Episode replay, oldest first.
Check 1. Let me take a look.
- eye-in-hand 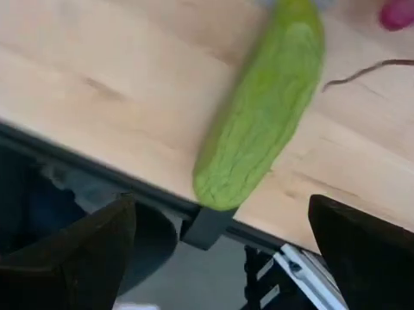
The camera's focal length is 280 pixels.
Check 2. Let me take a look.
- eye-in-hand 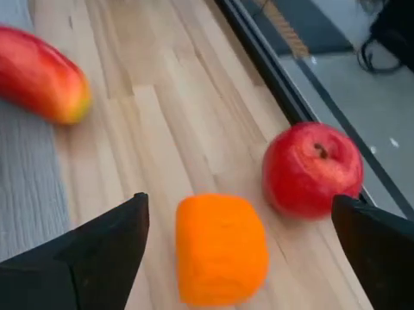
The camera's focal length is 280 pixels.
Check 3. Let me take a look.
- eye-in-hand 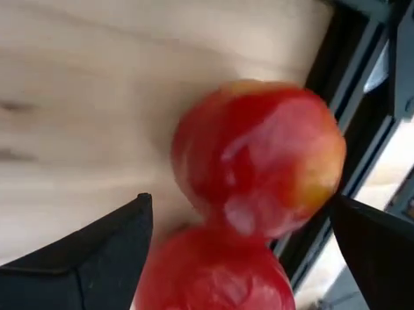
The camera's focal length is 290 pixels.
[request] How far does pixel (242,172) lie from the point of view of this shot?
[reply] Estimated at 9 centimeters.
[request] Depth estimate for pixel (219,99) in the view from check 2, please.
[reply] The camera is 32 centimeters from pixel (219,99) in the view from check 2.
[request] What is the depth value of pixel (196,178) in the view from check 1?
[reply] Approximately 19 centimeters.
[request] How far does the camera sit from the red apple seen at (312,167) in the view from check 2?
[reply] The red apple seen at (312,167) in the view from check 2 sits about 20 centimeters away.
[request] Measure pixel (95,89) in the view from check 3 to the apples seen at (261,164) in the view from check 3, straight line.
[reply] Close to 6 centimeters.
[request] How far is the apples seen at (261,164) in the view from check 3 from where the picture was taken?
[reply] 9 centimeters from the camera.
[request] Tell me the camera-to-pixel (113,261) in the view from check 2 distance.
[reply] That's 8 centimeters.
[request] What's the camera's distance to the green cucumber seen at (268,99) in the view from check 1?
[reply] Somewhere near 15 centimeters.
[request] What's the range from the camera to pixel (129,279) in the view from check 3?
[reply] I'd estimate 8 centimeters.
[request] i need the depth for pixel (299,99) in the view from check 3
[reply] It's about 10 centimeters away.
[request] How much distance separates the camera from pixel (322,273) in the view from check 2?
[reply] 23 centimeters, roughly.
